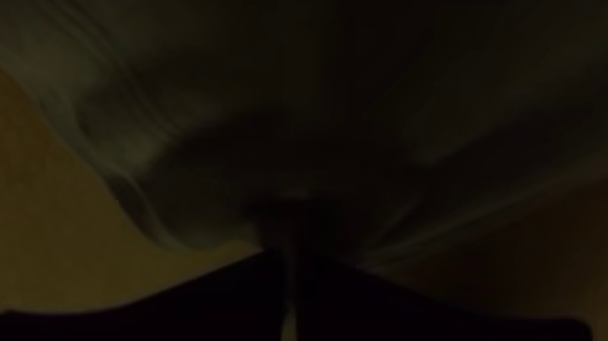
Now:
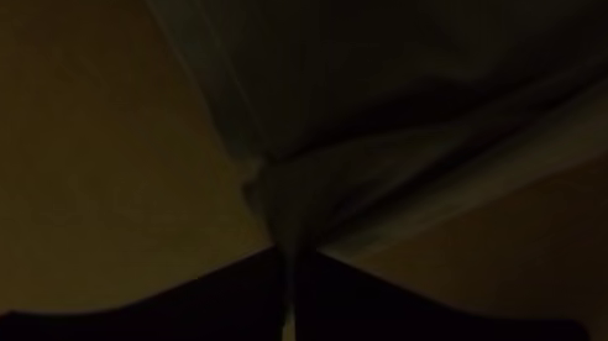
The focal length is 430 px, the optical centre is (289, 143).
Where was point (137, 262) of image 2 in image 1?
out of view
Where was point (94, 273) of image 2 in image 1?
out of view
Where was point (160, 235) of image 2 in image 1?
out of view
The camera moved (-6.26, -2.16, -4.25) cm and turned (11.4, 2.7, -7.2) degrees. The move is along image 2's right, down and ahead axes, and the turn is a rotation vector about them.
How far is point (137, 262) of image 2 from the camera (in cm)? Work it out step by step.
In image 1: out of view, so can't triangulate
Depth: about 14.1 cm
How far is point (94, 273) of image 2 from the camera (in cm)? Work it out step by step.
In image 1: out of view, so can't triangulate
Depth: about 14.3 cm
